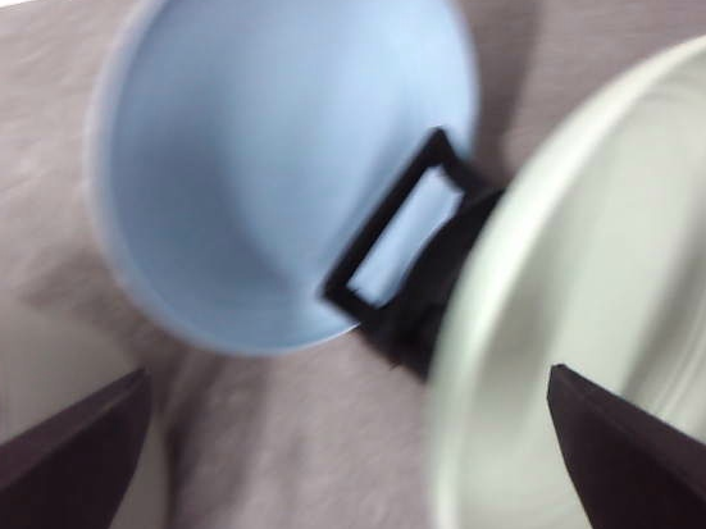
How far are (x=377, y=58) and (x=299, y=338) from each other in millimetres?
152

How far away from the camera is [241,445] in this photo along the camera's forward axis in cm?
35.4

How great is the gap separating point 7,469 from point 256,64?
0.715 ft

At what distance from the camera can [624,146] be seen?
0.18 metres

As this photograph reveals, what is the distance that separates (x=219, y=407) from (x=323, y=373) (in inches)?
2.86

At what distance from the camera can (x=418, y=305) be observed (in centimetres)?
32.3

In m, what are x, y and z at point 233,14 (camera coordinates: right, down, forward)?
(-0.051, -0.107, 0.246)

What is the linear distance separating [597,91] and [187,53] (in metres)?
0.24

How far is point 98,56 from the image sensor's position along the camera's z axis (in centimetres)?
54.3

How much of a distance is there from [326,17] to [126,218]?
0.428 ft

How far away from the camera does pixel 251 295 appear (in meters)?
0.30

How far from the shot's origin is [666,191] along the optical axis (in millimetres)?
208

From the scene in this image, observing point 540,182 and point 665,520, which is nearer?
point 665,520

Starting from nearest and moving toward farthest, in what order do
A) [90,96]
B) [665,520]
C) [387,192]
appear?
[665,520] < [387,192] < [90,96]

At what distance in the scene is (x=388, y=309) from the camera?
1.057 ft

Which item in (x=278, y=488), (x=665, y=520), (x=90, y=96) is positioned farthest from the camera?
(x=90, y=96)

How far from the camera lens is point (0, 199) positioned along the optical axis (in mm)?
521

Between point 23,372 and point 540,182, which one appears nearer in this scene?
point 540,182

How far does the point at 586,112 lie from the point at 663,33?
251 mm

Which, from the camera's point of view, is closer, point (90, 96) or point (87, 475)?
point (87, 475)

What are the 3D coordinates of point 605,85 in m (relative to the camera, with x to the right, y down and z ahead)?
(0.151, -0.107, 0.346)

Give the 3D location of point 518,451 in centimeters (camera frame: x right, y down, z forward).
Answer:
(5.5, 6.2, 19.6)

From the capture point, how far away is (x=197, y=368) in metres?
0.38
